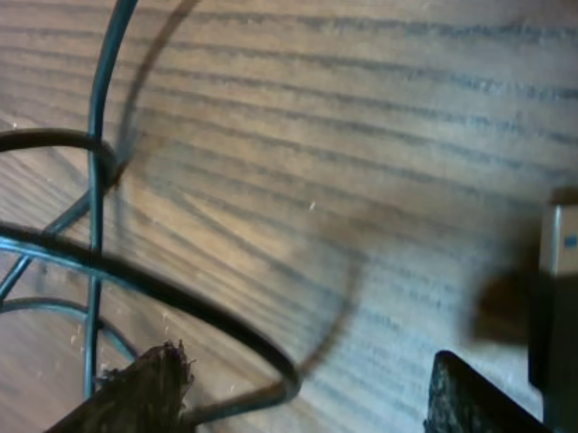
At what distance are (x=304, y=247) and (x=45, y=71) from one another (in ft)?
0.371

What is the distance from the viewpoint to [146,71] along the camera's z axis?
133mm

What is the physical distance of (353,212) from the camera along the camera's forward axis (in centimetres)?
10.9

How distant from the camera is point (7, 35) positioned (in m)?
0.165

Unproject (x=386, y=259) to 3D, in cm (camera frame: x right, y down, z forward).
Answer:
(2.4, 1.0, 10.8)

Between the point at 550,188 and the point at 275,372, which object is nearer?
the point at 550,188

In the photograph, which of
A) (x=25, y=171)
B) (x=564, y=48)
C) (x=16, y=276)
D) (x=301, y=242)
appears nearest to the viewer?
(x=564, y=48)

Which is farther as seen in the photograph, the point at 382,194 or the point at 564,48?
the point at 382,194

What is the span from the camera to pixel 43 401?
246mm

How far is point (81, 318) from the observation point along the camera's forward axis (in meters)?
0.197

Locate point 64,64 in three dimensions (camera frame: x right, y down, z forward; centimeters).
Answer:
(-7.5, -5.1, 15.2)

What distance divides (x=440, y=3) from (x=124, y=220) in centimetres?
12.2

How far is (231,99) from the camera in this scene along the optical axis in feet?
0.389

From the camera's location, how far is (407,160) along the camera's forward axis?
98 millimetres

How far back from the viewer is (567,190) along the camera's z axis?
3.24 inches

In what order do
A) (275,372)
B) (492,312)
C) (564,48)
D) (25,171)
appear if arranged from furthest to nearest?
(25,171) → (275,372) → (492,312) → (564,48)

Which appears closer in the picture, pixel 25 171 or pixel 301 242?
pixel 301 242

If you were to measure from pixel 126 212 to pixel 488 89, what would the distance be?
0.399 feet

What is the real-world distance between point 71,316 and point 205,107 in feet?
0.420

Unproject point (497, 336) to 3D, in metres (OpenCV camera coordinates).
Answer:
(0.046, 0.027, 0.098)

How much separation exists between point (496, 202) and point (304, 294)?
0.057m

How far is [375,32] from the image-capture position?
0.093 m

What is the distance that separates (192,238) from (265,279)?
0.028m
